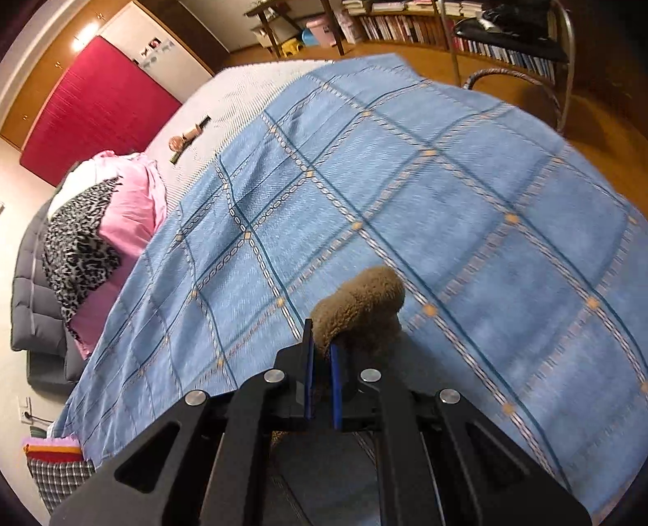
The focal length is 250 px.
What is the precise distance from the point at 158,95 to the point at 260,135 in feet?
9.812

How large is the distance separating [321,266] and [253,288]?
0.340 ft

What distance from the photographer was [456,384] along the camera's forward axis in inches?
7.27

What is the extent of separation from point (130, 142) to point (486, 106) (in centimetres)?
336.6

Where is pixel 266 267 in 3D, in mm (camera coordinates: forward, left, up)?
(333, 76, -6)

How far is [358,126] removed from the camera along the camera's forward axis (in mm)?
330

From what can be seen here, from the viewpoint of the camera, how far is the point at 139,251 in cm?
76.9

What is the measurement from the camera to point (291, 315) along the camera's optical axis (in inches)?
11.50

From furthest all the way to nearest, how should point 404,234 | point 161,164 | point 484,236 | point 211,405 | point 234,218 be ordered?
point 161,164
point 234,218
point 404,234
point 484,236
point 211,405

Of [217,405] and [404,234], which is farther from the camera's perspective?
[404,234]

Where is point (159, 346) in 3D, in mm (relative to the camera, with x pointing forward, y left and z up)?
(394, 316, -161)

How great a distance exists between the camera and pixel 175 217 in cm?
45.6

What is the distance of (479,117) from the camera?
26.3cm

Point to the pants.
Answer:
(359, 298)

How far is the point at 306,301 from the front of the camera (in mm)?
287

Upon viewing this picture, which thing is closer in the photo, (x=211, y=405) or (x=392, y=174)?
(x=211, y=405)

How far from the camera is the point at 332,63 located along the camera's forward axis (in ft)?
1.441

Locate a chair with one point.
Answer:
(520, 43)

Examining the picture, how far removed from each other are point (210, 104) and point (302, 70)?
30.41 inches
